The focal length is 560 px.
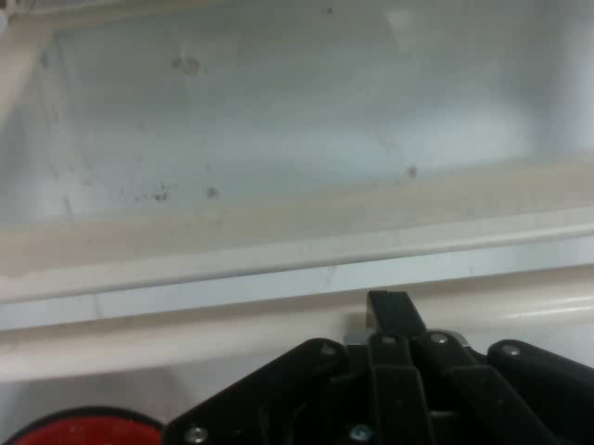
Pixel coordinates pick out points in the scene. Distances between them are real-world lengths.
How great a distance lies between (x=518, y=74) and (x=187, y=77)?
196mm

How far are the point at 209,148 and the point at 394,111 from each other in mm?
113

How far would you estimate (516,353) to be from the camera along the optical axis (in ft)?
0.433

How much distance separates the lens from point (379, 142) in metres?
0.329

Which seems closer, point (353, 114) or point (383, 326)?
point (383, 326)

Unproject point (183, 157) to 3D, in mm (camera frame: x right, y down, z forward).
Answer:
(-70, -40, 342)

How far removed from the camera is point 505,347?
135 millimetres

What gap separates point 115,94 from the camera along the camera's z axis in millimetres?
353

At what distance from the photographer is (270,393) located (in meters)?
0.114

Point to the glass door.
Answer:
(279, 121)

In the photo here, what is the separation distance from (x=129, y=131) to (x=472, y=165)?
207mm

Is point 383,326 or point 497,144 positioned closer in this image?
point 383,326

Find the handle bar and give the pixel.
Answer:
[279,320]

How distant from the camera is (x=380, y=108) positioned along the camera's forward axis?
0.332m

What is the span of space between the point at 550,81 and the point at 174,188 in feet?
0.749

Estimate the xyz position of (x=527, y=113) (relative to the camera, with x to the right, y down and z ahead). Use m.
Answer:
(0.131, -0.062, 0.323)

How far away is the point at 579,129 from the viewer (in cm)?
31.9

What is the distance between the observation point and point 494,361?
0.132 m
